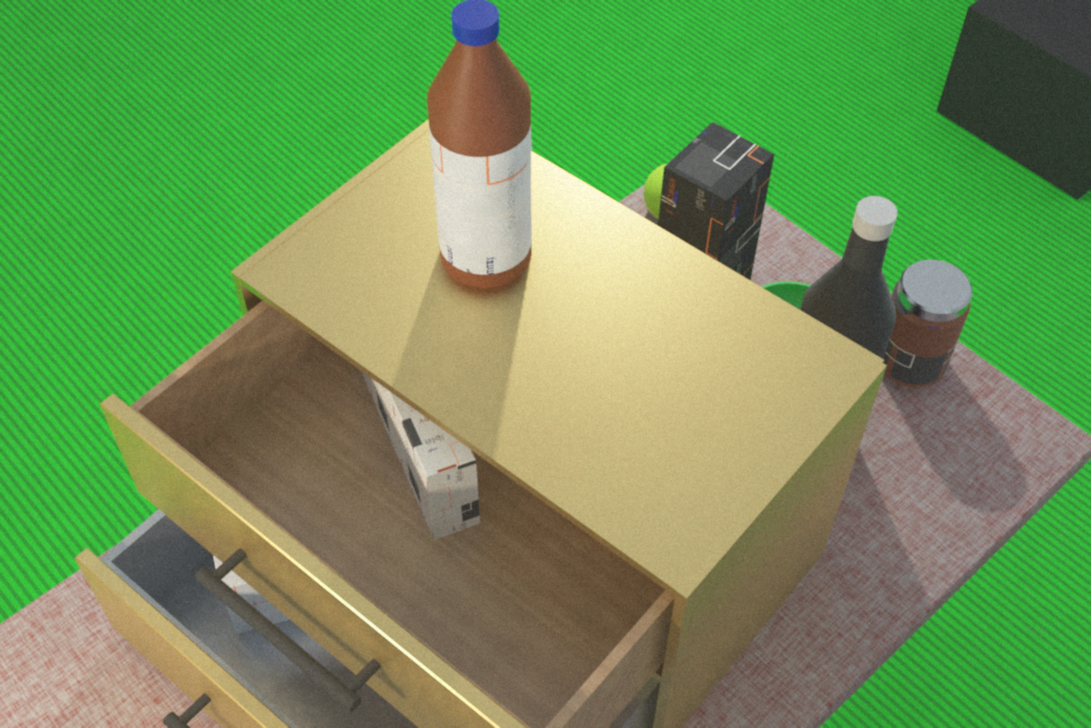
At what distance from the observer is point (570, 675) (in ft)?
3.151

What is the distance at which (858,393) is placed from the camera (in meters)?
0.953

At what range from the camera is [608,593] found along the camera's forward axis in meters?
0.999

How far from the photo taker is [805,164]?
2.357 meters

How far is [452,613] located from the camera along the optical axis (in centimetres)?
98.9

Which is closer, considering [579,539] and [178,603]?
[579,539]

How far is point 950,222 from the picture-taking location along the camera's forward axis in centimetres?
227.5

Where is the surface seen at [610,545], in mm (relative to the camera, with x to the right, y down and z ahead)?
(42, 117, 882)

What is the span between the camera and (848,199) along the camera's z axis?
2.308 meters

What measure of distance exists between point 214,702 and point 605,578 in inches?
12.14

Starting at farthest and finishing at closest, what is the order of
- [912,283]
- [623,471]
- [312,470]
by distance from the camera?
[912,283], [312,470], [623,471]

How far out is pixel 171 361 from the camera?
2092mm

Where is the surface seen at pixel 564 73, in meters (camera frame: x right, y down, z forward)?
(0.035, -0.533, 2.498)

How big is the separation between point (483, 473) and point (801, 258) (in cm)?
48.9

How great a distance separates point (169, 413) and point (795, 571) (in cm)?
51.5

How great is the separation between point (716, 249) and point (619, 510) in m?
0.381

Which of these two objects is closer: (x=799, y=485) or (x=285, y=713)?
(x=799, y=485)

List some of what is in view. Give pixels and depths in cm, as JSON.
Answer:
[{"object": "bottle", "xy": [481, 153], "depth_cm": 90.3}]
